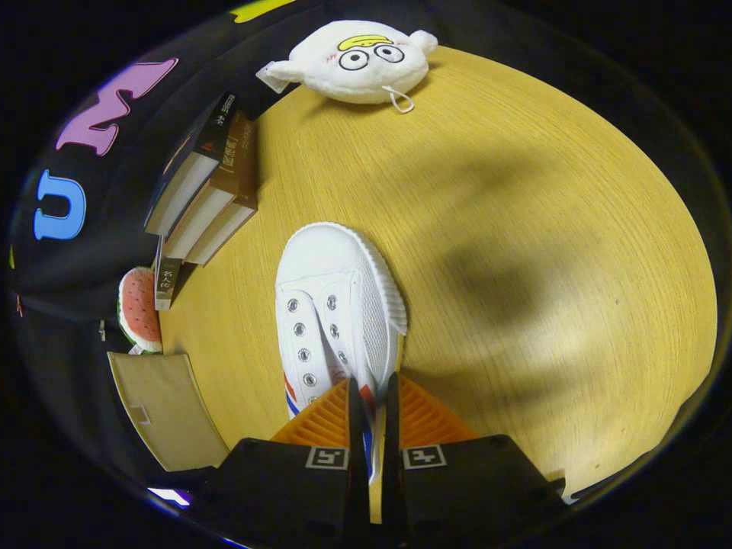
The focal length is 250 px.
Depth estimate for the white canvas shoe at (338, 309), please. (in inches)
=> 5.9 inches
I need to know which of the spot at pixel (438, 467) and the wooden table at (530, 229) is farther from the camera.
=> the wooden table at (530, 229)
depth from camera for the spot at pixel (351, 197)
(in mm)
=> 214 millimeters
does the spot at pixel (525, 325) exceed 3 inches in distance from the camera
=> yes
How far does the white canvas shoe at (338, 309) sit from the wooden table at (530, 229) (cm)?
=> 13.6 centimeters
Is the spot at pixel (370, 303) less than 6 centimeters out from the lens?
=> no
